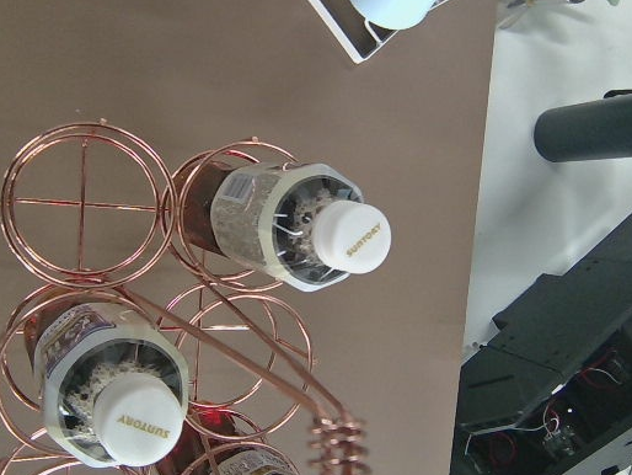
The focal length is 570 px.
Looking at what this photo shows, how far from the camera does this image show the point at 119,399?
21.8 cm

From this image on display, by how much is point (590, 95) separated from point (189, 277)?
61.4 cm

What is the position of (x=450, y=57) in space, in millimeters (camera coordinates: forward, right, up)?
(584, 136, 183)

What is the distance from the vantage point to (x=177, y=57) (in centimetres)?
48.1

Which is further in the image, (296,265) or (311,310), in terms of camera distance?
(311,310)

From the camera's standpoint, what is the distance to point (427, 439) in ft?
1.965

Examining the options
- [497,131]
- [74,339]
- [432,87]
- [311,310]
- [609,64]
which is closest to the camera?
[74,339]

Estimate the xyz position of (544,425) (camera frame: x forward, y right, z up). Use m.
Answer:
(0.686, 0.267, -0.220)

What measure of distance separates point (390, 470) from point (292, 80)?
397 mm

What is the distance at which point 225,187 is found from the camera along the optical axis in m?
0.315

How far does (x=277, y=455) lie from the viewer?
0.333 m

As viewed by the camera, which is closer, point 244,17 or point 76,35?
point 76,35

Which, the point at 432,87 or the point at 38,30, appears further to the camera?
the point at 432,87

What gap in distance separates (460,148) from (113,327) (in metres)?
0.437

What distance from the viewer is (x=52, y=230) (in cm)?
45.3

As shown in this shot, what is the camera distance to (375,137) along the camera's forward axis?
1.830ft

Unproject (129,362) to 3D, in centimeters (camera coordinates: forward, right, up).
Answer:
(24.0, -7.9, -5.3)

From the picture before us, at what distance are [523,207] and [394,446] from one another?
1.182ft

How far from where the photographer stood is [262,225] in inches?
10.67

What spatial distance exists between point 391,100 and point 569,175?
355 mm

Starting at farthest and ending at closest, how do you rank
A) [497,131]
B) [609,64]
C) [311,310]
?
[609,64]
[497,131]
[311,310]

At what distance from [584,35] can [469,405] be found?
20.44 inches

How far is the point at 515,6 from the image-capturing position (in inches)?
27.60
